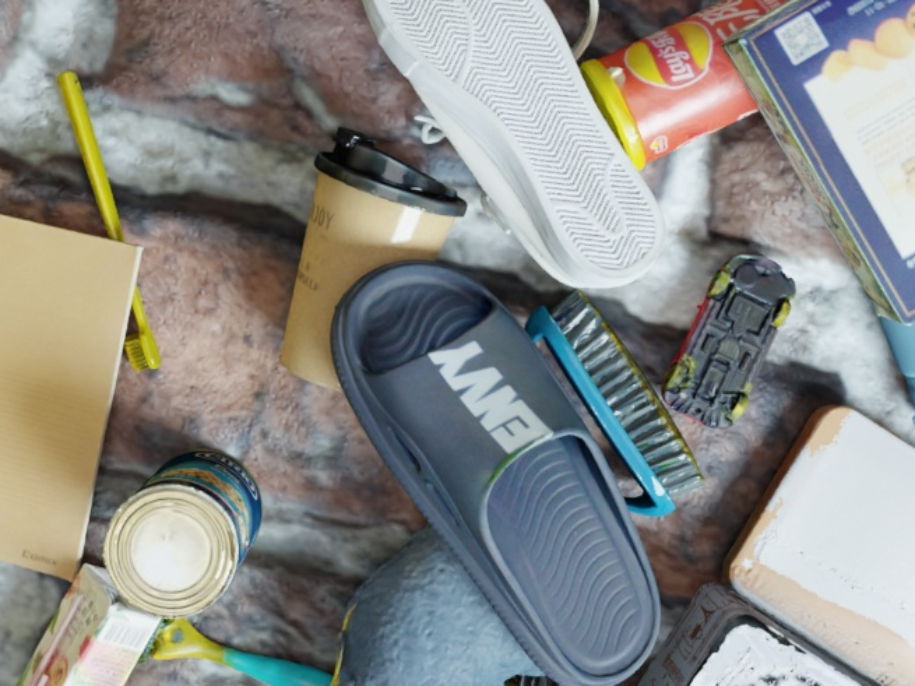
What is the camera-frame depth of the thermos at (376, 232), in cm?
75.1
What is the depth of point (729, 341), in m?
0.751
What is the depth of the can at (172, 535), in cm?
74.4
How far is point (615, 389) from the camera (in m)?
0.732
